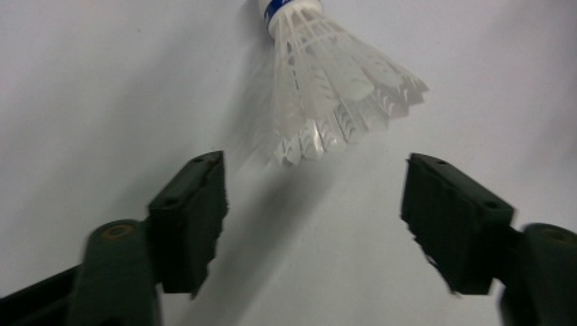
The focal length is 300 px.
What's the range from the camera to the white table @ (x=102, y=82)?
The white table @ (x=102, y=82) appears at a camera distance of 12.9 centimetres.
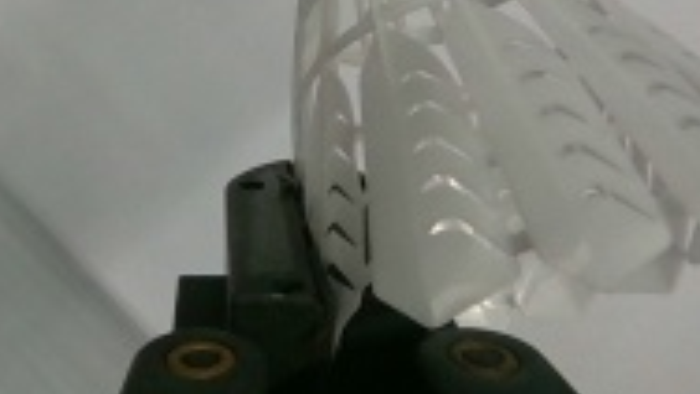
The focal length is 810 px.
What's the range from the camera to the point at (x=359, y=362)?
The point at (x=359, y=362) appears at a camera distance of 8.3 centimetres.
